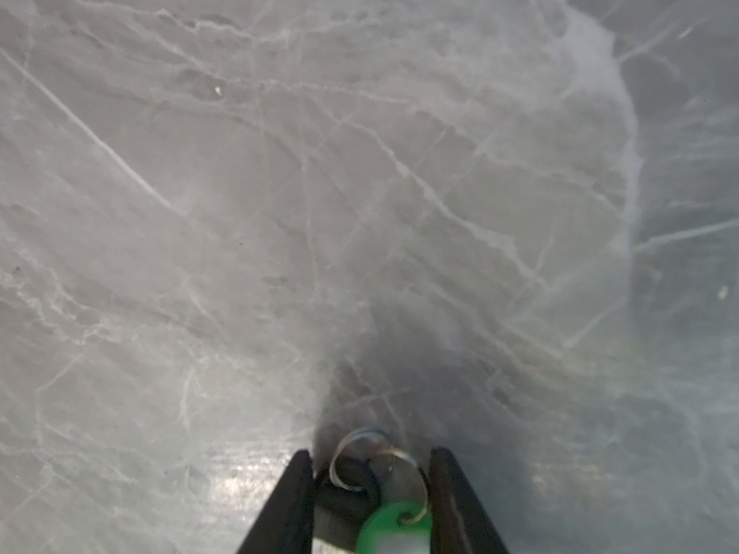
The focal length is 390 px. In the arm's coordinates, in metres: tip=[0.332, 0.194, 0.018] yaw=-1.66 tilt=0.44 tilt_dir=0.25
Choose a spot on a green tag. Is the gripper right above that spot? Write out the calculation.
Green tag: pixel (393, 547)
Spot straight below the gripper: (369, 456)
Gap right in the picture ~ 0.007 m
Gap up in the picture ~ -0.016 m
Picture right, in the arm's axes = (cos(yaw), sin(yaw)) = (cos(-1.66), sin(-1.66)) = (-0.089, -0.996)
Picture up, in the arm's axes = (-sin(yaw), cos(yaw)) = (0.996, -0.089)
Move = gap right * picture right + gap up * picture up = 0.007 * (-0.089, -0.996) + (-0.016) * (0.996, -0.089) = (-0.017, -0.006) m
Goal = tip + move = (0.332, 0.194) + (-0.017, -0.006) = (0.315, 0.188) m
Distance to move = sqrt((-0.017)**2 + (-0.006)**2) = 0.018 m
Lined up (within 0.02 m)? 0.018 < 0.02, so yes
